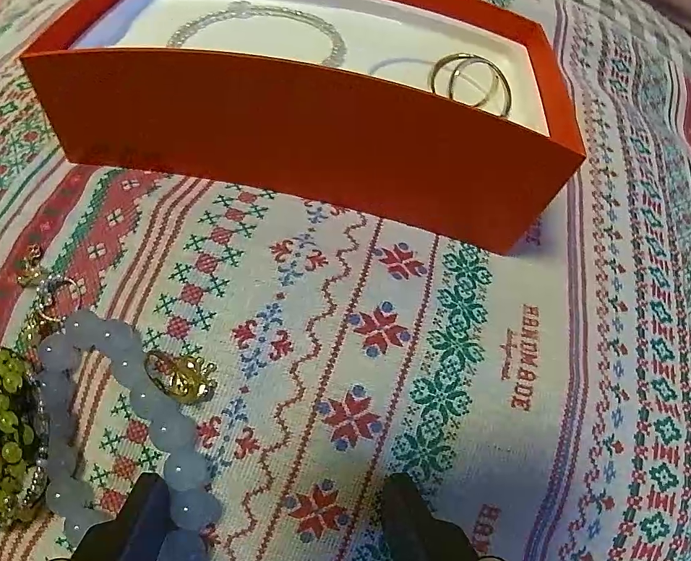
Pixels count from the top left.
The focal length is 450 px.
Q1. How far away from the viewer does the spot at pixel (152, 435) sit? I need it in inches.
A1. ~4.3 in

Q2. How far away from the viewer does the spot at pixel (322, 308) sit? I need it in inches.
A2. ~5.5 in

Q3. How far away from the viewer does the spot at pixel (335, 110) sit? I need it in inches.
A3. ~4.9 in

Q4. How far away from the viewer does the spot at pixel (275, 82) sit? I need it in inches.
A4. ~4.7 in

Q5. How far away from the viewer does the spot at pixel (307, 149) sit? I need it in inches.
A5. ~5.5 in

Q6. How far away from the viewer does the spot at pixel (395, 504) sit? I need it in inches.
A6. ~3.9 in

